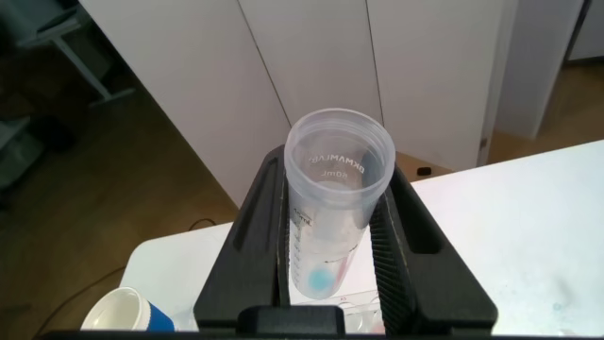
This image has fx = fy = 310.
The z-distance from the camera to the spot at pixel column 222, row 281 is 7.0 centimeters.
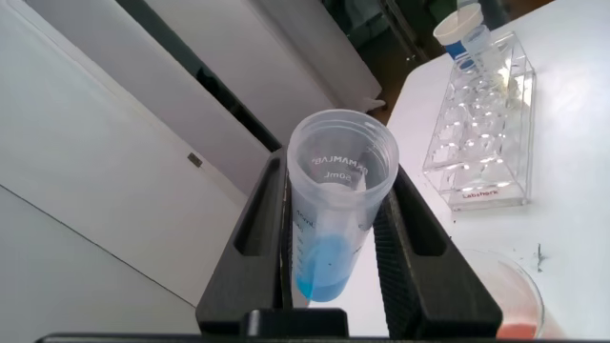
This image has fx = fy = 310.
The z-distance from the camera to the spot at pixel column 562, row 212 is 28.3 centimeters.
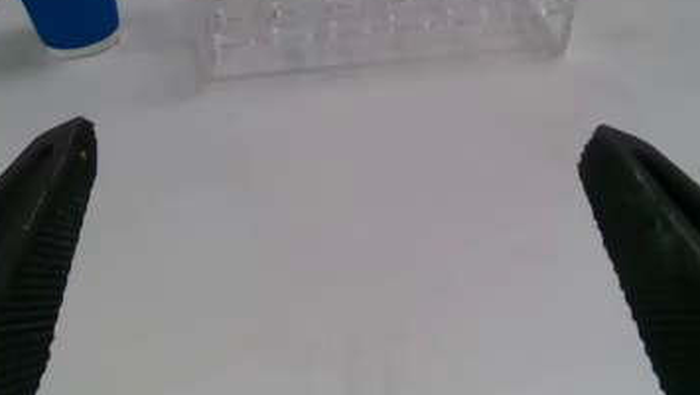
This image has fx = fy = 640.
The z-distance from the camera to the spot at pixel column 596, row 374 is 25.7 centimeters.
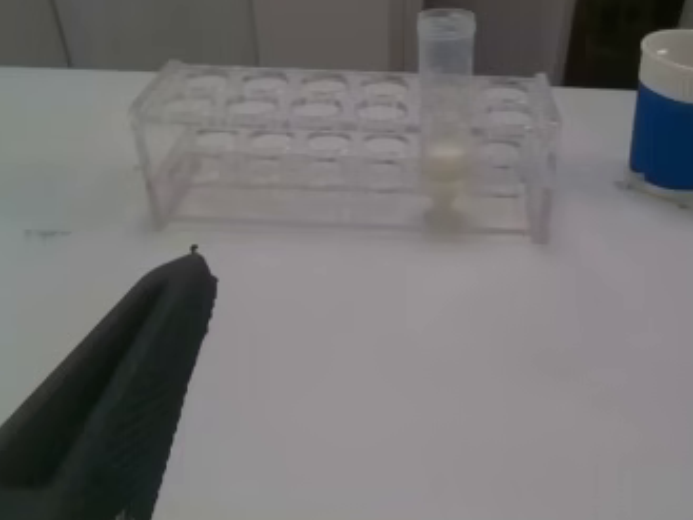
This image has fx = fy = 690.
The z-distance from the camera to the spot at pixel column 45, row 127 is 55.2 centimeters.
